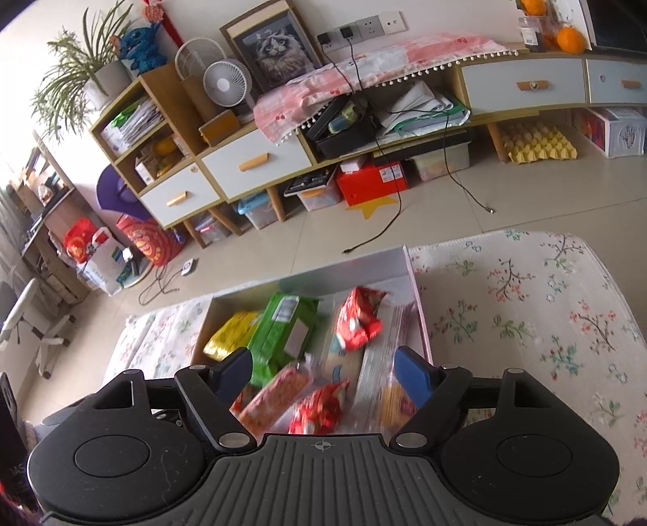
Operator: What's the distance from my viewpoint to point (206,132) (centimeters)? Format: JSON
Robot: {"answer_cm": 90.2}
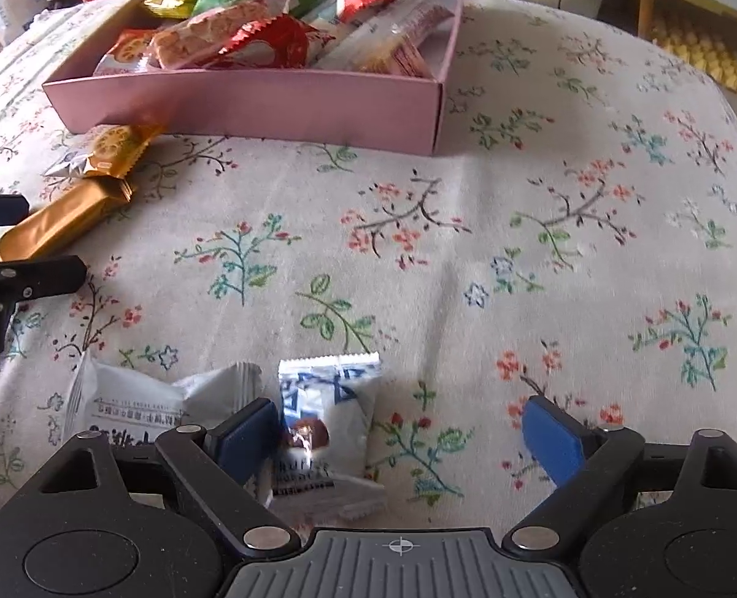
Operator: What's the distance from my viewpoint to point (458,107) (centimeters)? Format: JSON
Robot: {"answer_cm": 24.2}
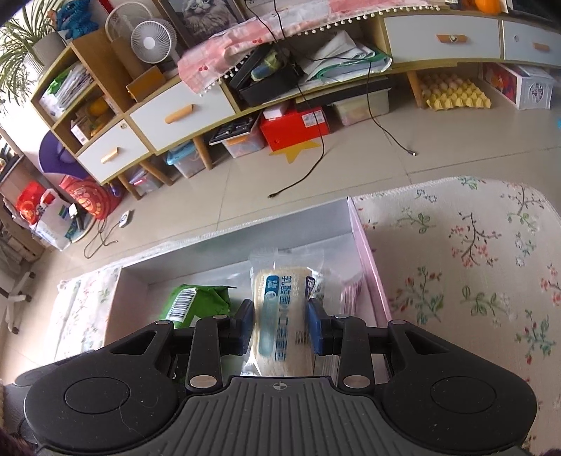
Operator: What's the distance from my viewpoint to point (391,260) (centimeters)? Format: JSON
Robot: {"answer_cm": 20.4}
